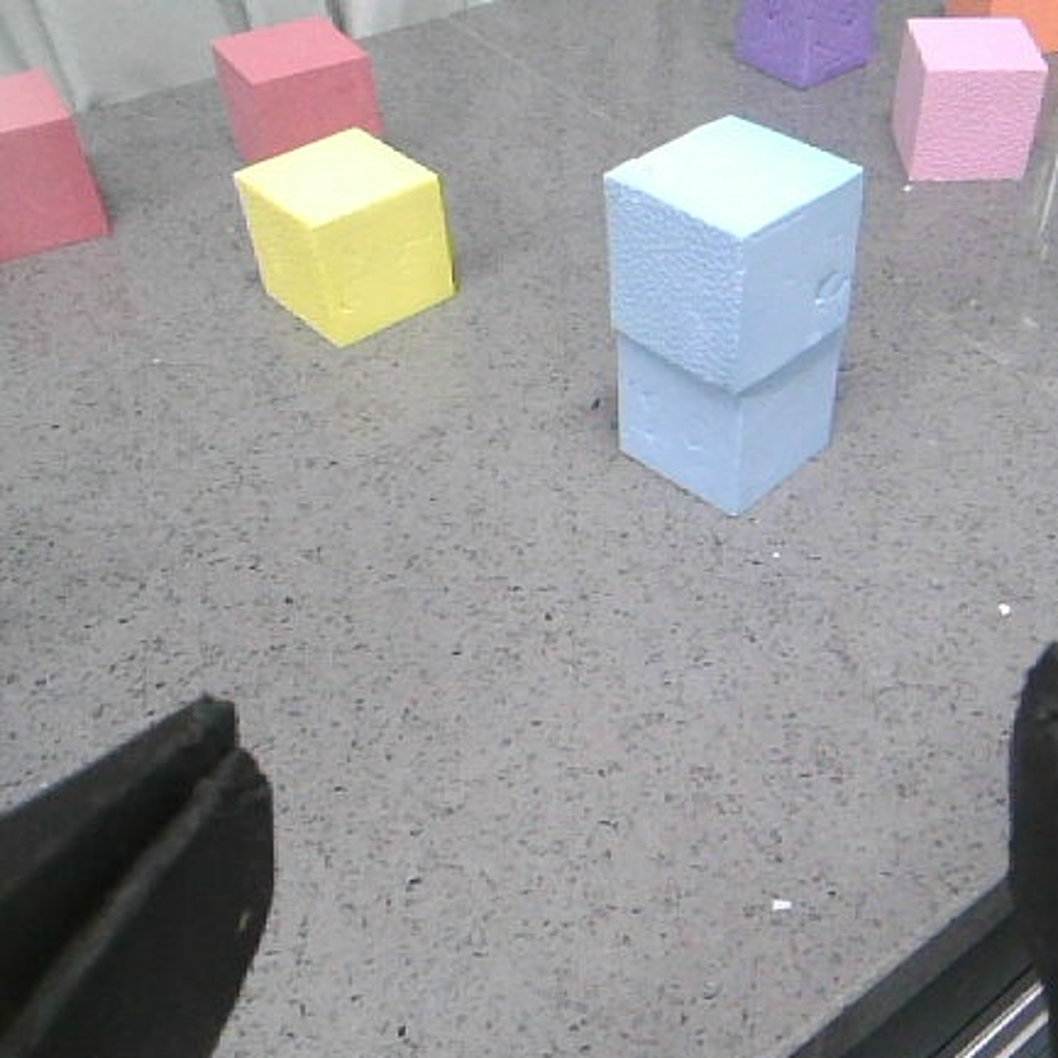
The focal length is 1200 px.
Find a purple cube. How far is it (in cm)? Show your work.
Pixel: (802, 42)
Endpoints: (736, 43), (873, 43)
Span in the image = 873 - 736 = 137 px
Real span ≈ 8.1 cm
Distance from the camera = focal length * real span / span in the image = 1200 * 8.1 / 137 = 70.9 cm
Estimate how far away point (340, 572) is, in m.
0.421
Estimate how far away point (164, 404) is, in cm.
48.9
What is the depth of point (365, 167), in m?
0.507
